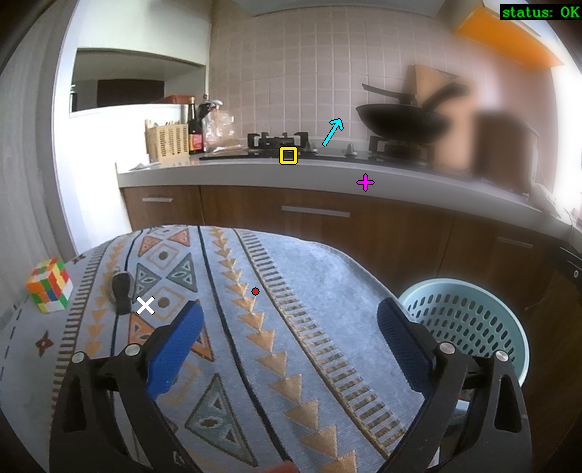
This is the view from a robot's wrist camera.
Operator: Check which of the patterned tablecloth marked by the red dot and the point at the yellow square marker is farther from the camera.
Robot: point at the yellow square marker
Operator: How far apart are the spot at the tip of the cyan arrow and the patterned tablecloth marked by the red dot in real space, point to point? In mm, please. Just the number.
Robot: 861
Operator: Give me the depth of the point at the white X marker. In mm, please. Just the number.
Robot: 215
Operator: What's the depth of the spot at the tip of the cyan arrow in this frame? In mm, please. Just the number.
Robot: 843
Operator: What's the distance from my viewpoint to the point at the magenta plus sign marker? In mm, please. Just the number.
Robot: 386
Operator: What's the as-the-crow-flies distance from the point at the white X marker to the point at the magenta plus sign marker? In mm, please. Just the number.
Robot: 397
